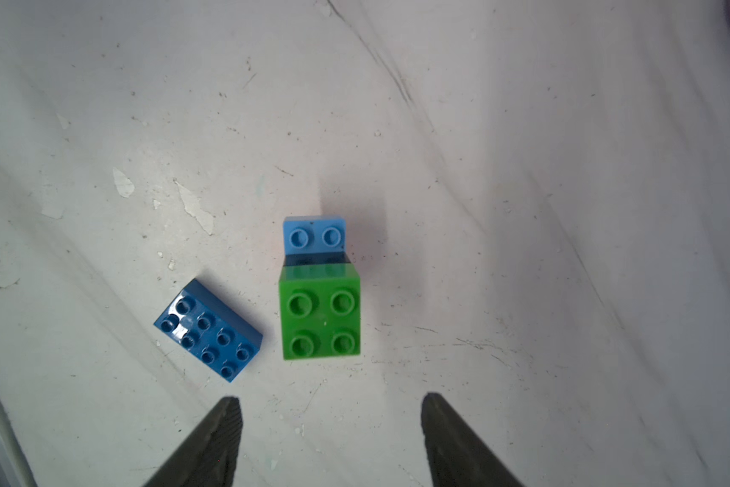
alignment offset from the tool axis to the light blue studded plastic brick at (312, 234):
0.9 centimetres left; 3.0 centimetres up
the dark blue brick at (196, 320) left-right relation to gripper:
Left
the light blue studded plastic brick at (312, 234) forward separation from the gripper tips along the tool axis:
6.9 centimetres
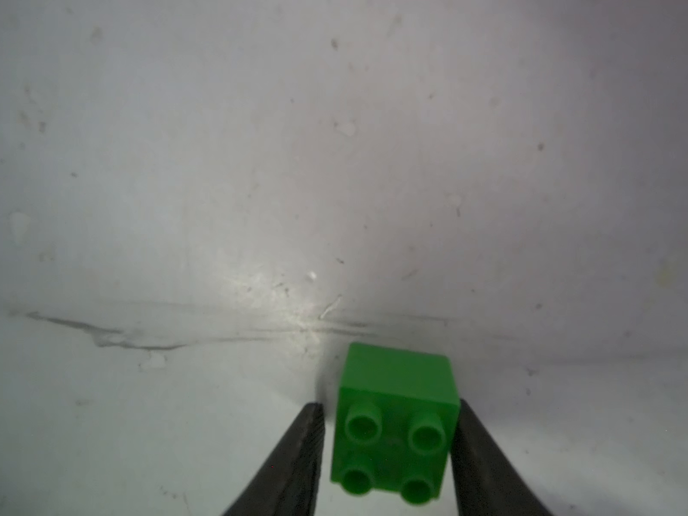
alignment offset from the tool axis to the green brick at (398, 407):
0.3 centimetres right; 2.2 centimetres up
